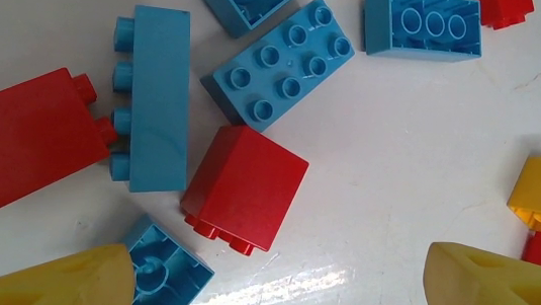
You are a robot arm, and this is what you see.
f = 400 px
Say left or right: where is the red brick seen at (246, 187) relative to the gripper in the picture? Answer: left
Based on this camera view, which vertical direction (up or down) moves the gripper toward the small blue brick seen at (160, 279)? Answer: down
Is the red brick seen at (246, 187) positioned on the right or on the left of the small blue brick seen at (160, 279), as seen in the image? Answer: right
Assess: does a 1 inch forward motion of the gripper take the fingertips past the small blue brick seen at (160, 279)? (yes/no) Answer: No
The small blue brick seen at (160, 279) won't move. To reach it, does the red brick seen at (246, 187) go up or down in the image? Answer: down
